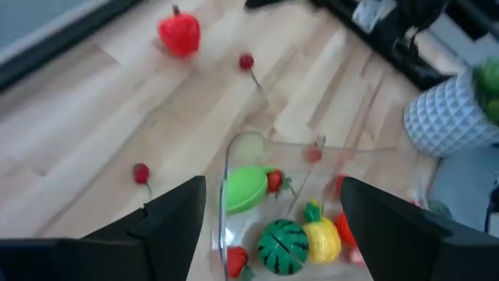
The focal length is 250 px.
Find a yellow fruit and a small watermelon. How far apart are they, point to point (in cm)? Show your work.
Yellow fruit: pixel (321, 239), depth: about 31.4 cm
Small watermelon: pixel (284, 246), depth: about 27.6 cm
Offset in the image plane: about 5.2 cm
Depth offset = 31.4 - 27.6 = 3.8 cm
Straight-line distance = sqrt(offset in the image plane^2 + depth offset^2) = sqrt(5.2^2 + 3.8^2) = 6.4 cm
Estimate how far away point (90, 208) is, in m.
0.274
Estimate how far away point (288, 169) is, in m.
0.379
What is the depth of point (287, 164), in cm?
38.1
